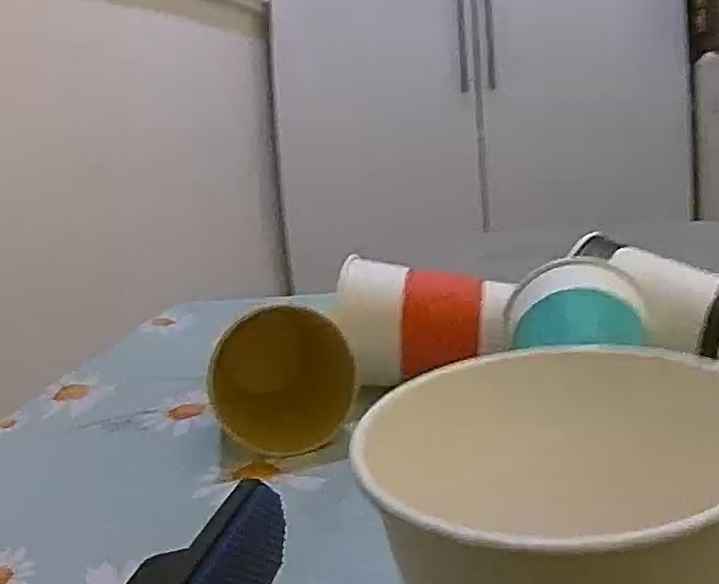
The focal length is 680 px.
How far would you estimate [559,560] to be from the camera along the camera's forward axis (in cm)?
8.0

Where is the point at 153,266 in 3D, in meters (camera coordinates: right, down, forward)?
(-0.368, -0.045, 1.161)

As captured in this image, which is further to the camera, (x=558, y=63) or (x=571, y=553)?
(x=558, y=63)

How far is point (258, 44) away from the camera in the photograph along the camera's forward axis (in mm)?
1613

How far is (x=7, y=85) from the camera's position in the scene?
2.533 ft

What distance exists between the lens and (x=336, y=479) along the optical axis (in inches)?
11.26

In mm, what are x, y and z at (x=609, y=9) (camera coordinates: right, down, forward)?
(554, -673, 1415)

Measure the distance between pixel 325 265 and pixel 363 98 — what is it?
424 mm

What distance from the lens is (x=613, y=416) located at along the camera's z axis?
132mm

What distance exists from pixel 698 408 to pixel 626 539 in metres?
0.05

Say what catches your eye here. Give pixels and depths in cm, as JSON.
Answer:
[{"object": "upright pink-banded paper cup", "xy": [571, 582], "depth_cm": 8.1}]

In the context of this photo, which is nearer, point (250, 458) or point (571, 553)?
point (571, 553)

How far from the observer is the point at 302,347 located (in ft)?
1.05

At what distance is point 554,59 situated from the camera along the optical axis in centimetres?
147.6

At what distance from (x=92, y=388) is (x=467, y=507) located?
369mm

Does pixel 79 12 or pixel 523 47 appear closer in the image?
pixel 79 12

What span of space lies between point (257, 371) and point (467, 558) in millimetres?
237

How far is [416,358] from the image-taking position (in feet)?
1.13
